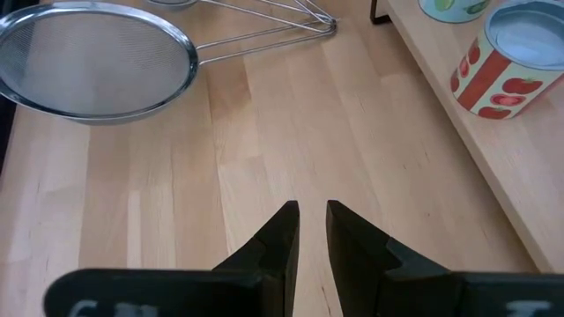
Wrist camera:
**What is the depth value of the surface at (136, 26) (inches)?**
13.1 in, roughly.

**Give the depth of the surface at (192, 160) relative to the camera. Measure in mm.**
It's 291 mm away.

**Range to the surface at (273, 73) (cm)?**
About 32.7 cm.

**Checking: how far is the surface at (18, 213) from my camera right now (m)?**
0.287 m.

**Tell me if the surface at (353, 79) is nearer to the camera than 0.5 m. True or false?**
True

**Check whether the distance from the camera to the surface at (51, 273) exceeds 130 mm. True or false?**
True

